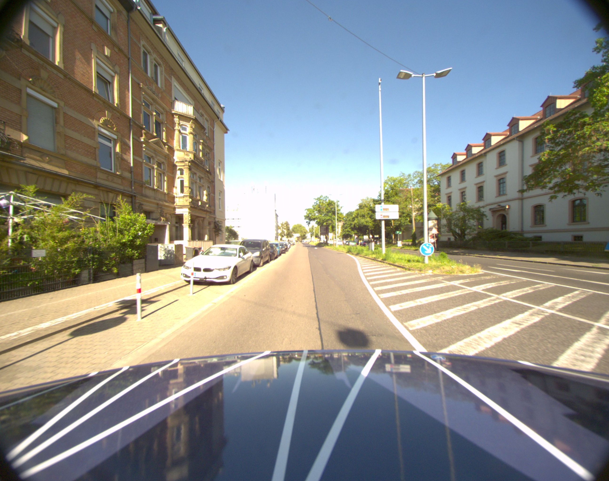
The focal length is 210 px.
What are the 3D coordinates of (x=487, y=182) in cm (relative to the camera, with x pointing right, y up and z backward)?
(2607, 821, -3051)

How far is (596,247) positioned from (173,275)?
97.3ft

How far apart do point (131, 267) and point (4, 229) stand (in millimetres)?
3852

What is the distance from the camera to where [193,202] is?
1806cm

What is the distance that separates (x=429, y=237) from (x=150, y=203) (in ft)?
101

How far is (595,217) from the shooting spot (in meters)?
18.9

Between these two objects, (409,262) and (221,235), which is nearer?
(409,262)

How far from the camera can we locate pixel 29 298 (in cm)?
587

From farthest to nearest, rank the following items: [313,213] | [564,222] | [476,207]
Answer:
[313,213]
[476,207]
[564,222]

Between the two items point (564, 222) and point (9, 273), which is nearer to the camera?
point (9, 273)

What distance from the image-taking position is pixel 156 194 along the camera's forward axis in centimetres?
1539

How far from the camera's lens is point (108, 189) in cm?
1127

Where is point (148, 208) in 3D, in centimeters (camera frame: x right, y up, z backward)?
(-1038, 211, -1440)

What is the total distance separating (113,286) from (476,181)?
42.5 m

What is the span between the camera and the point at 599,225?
735 inches

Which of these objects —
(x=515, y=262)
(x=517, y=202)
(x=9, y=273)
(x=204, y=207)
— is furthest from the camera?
(x=517, y=202)

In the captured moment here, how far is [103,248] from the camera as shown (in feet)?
30.0

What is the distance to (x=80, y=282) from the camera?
720 centimetres

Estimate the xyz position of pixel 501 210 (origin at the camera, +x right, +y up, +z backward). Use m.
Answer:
(25.52, 3.90, -27.60)

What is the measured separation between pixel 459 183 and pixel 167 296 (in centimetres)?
4383

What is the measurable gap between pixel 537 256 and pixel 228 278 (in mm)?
24531

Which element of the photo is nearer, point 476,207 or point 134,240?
point 134,240

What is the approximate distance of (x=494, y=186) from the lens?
2872 cm
